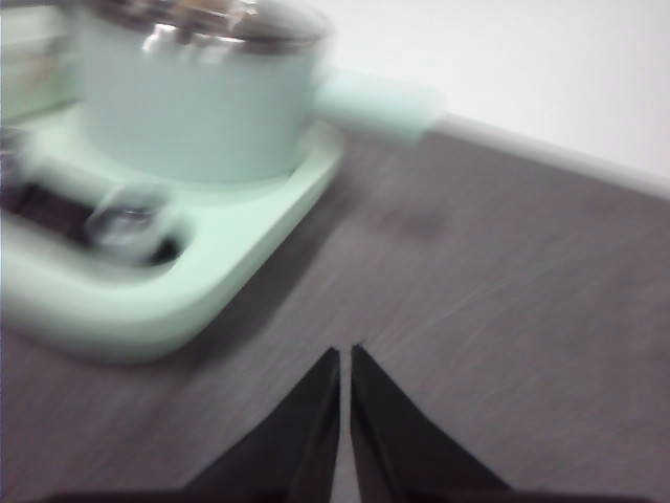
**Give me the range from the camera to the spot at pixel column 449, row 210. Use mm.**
~482 millimeters

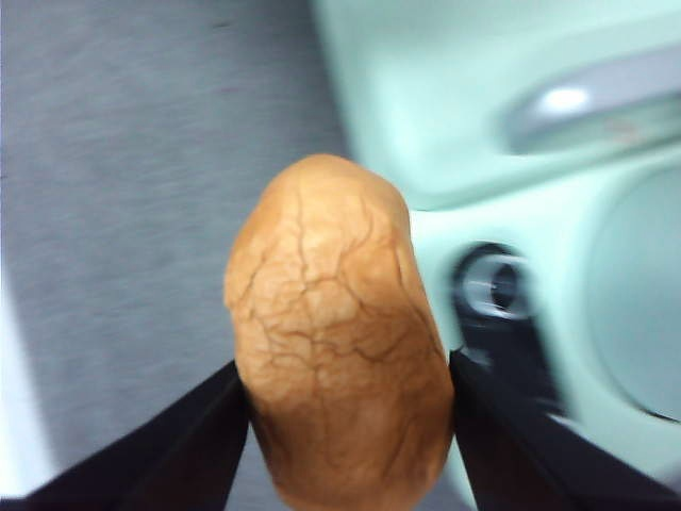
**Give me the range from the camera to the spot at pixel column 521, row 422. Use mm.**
~86 millimeters

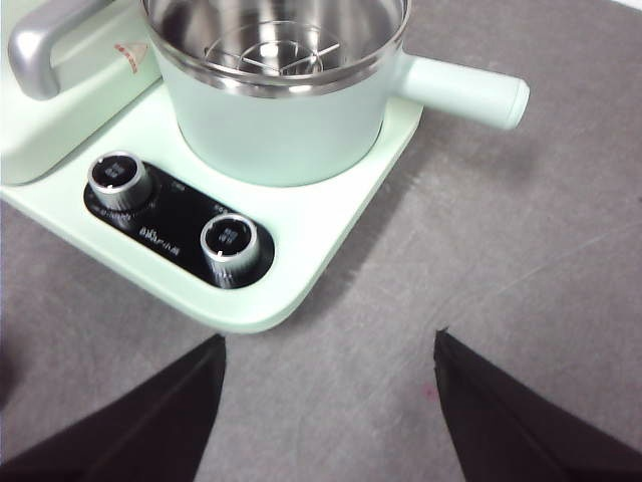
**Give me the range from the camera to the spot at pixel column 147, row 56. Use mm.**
~329 millimeters

